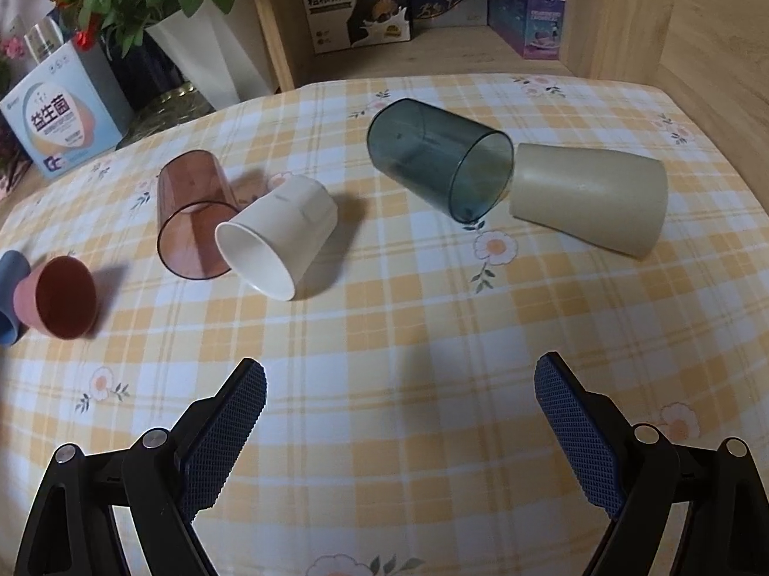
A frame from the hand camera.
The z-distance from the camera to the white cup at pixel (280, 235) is 8 in.
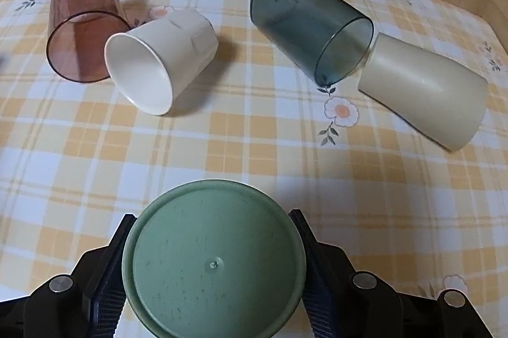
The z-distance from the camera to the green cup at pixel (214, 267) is 3 in.
